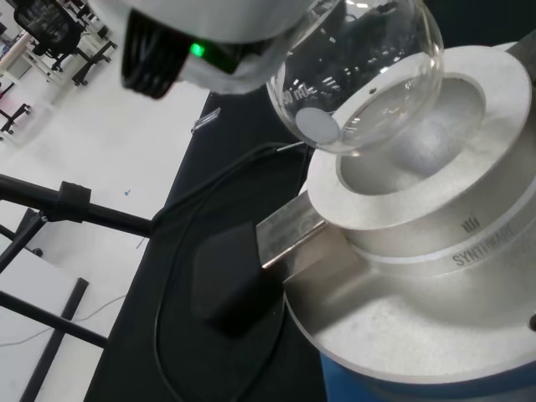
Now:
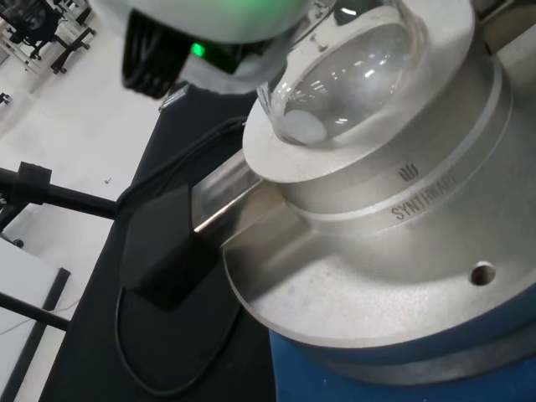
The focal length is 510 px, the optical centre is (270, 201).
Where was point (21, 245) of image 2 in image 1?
[40, 254]
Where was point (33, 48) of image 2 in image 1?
[54, 61]
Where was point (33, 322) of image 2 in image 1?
[52, 330]
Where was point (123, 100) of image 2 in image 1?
[143, 113]
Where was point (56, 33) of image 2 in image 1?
[78, 46]
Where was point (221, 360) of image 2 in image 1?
[262, 381]
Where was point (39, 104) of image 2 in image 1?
[60, 115]
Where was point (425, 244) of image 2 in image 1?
[484, 289]
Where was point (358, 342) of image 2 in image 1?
[424, 379]
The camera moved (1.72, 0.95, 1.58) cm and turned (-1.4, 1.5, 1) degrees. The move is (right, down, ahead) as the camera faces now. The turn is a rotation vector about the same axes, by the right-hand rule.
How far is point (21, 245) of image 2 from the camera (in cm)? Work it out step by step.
In image 1: (40, 254)
Lens distortion: small
With the camera's turn undone = (40, 254) rotated by (1.4, -1.5, -1) degrees = (25, 246)
Shift in x = 25 − 21 = 4 px, too small to triangulate
Depth ≈ 278.9 cm
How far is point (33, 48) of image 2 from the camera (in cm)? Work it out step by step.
In image 1: (54, 61)
Lens distortion: small
With the camera's turn undone = (54, 61) rotated by (1.4, -1.5, -1) degrees = (34, 50)
Shift in y = 50 − 48 = 2 px, too small to triangulate
Depth ≈ 523.6 cm
